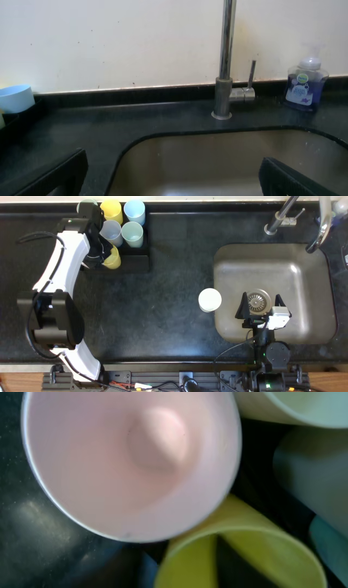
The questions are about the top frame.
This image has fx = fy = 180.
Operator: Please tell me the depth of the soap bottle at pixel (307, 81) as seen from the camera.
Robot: ~16.0 inches
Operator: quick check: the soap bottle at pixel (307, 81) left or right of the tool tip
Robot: right
